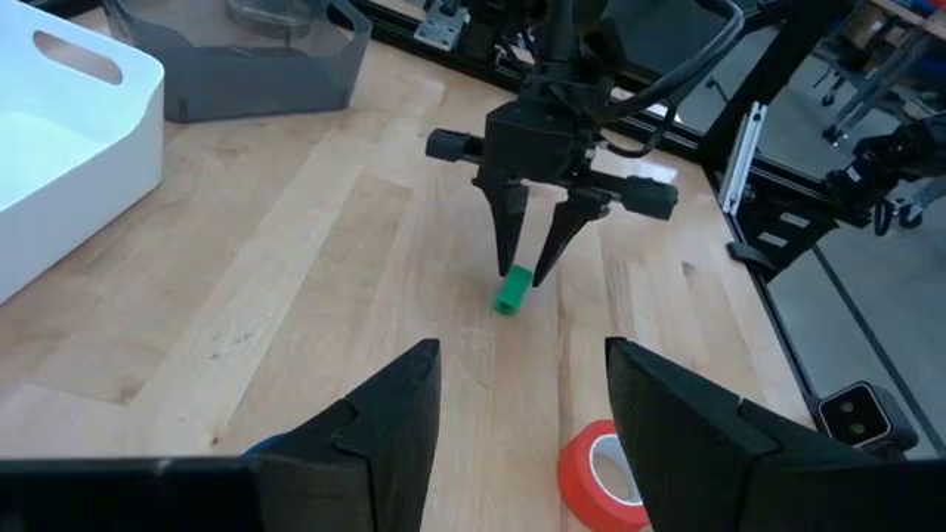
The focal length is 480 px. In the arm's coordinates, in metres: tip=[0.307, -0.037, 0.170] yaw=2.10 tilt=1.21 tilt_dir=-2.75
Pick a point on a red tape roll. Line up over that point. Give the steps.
Red tape roll: at (593, 441)
Spot straight below the gripper: below the picture
Gap right in the picture ≈ 0.113 m
Gap up in the picture ≈ 0.072 m
Picture right, in the arm's axes = (cos(yaw), sin(yaw)) = (cos(2.10), sin(2.10)) = (-0.505, 0.863)
Picture up, in the arm's axes = (-sin(yaw), cos(yaw)) = (-0.863, -0.505)
Move = gap right × picture right + gap up × picture up = 0.113 × (-0.505, 0.863) + 0.072 × (-0.863, -0.505) = (-0.119, 0.061) m
Goal = tip + move = (0.307, -0.037) + (-0.119, 0.061) = (0.188, 0.024) m
Length of the move = √((-0.119)² + 0.061²) = 0.134 m
Lined up before the move (within 0.02 m)? 0.134 ≥ 0.02, so no
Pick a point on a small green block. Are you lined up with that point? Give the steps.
Small green block: at (518, 282)
Spot straight below the gripper: below the picture
Gap right in the picture ≈ 0.073 m
Gap up in the picture ≈ 0.194 m
Picture right, in the arm's axes = (cos(yaw), sin(yaw)) = (cos(2.10), sin(2.10)) = (-0.505, 0.863)
Picture up, in the arm's axes = (-sin(yaw), cos(yaw)) = (-0.863, -0.505)
Move = gap right × picture right + gap up × picture up = 0.073 × (-0.505, 0.863) + 0.194 × (-0.863, -0.505) = (-0.204, -0.035) m
Goal = tip + move = (0.307, -0.037) + (-0.204, -0.035) = (0.103, -0.072) m
Length of the move = √((-0.204)² + (-0.035)²) = 0.207 m
Lined up (within 0.02 m)? 0.207 ≥ 0.02, so no
